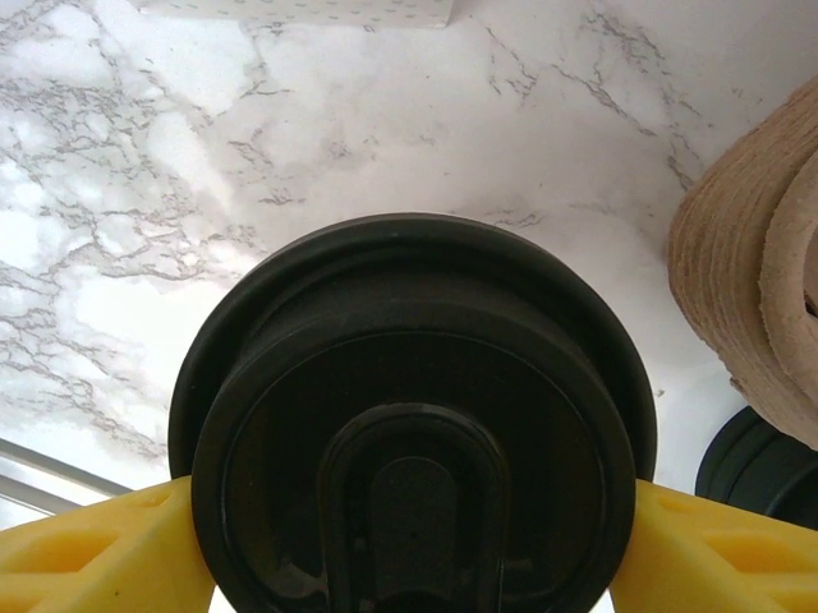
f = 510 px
- If a robot used the takeout coffee at pixel (x=416, y=422)'s position as its estimate of where the loose black lid at pixel (x=754, y=466) is, which way would that estimate be off in the image, right or left? Return JSON.
- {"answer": "left"}
- If the loose black lid at pixel (x=754, y=466) were perfectly sharp in this shot, would any blur on the takeout coffee at pixel (x=416, y=422) come from it being in front of the focus or behind the focus? Return JSON.
- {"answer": "in front of the focus"}
- Which half, top or bottom, does the loose black lid at pixel (x=754, y=466) occupy after the frame is given a three-quarter turn anticlockwise? Return JSON.
- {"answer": "bottom"}
- Suppose the loose black lid at pixel (x=754, y=466) were placed in the takeout coffee at pixel (x=416, y=422)'s spot. Would it appear larger in the camera image than it does now? Return JSON.
- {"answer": "yes"}
